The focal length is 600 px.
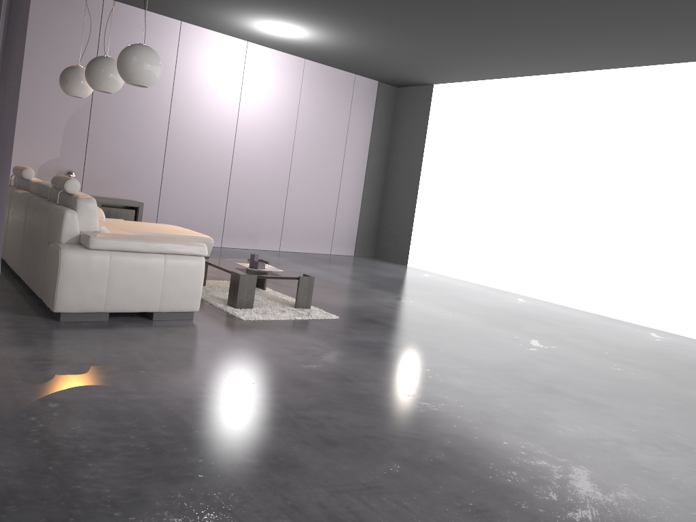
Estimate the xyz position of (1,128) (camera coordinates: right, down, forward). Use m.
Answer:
(-1.12, -0.33, 1.95)

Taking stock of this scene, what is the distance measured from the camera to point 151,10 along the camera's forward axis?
771 centimetres

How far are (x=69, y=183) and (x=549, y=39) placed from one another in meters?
5.15

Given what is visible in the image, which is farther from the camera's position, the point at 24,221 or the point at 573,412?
the point at 24,221

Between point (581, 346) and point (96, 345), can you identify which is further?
point (581, 346)

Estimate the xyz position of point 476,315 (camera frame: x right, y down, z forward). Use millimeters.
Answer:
(1277, 837, 5968)

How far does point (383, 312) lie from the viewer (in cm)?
543

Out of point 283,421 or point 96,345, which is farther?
point 96,345

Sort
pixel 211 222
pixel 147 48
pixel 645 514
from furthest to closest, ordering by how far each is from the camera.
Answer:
pixel 211 222 → pixel 147 48 → pixel 645 514

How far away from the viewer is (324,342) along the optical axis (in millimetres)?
4031

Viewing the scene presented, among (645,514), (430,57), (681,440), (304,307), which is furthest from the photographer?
(430,57)

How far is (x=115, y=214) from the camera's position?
7.42 meters

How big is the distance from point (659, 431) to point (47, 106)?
7072mm

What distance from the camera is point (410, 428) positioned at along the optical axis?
2.68m

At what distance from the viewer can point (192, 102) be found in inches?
325

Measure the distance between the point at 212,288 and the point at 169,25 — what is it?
430 centimetres

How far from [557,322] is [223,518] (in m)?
5.17

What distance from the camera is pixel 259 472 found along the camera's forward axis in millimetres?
2076

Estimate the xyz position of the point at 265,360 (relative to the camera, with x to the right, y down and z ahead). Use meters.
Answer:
(-0.47, 0.73, 3.41)

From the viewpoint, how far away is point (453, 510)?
2.00 m

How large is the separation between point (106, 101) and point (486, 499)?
701cm

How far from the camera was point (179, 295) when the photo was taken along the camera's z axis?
158 inches

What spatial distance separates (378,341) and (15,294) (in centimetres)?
253
